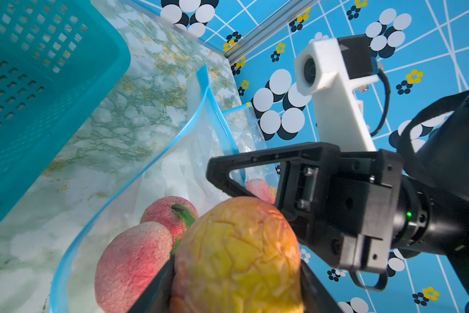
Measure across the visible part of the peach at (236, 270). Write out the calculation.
True span ≈ 5.2 cm
Endpoints: (175, 270), (299, 270)
Span in pixels = 299 − 175 = 124 px
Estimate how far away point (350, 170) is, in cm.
12.8
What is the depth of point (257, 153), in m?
0.14
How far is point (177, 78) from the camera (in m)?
0.46
